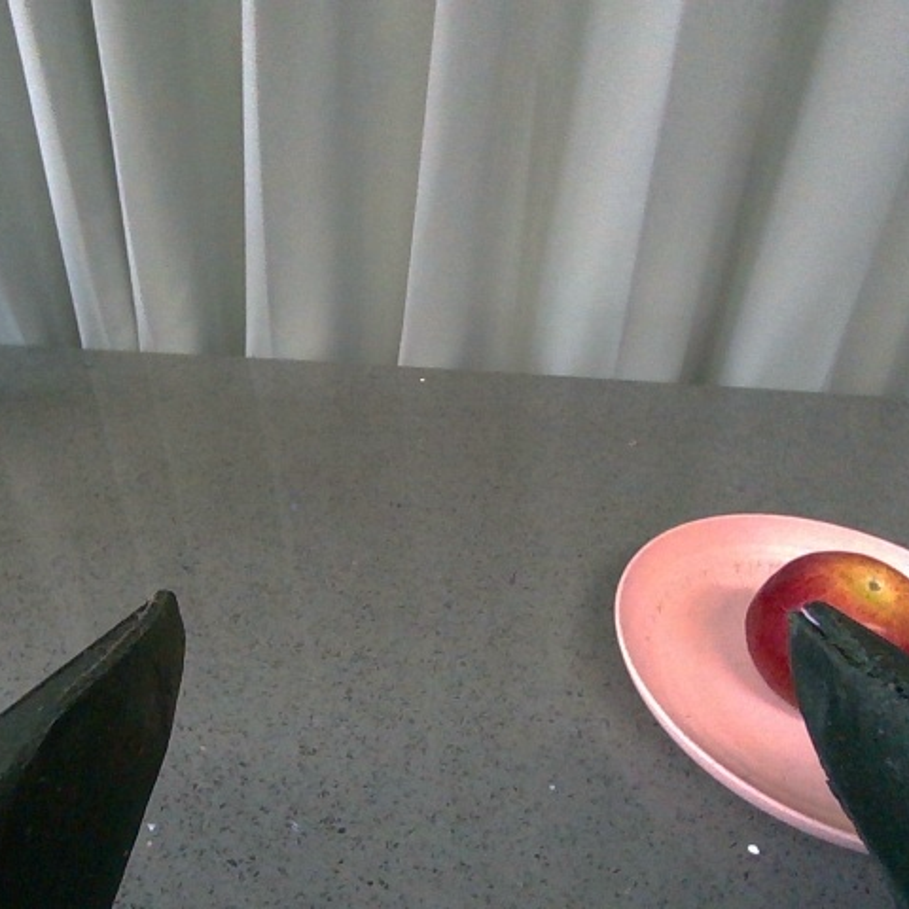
> Sorting detections by x ascending, would the plate at pixel (686, 588) come after or before an object sitting exactly at the image centre?
after
> If a tool sits on the right side of the apple at pixel (872, 591) in the camera's view and pushes it sideways, will the apple at pixel (872, 591) move away from the gripper?
no
> If the two vertical halves of the frame changed places, would the apple at pixel (872, 591) be found to the left of the centre line?
yes
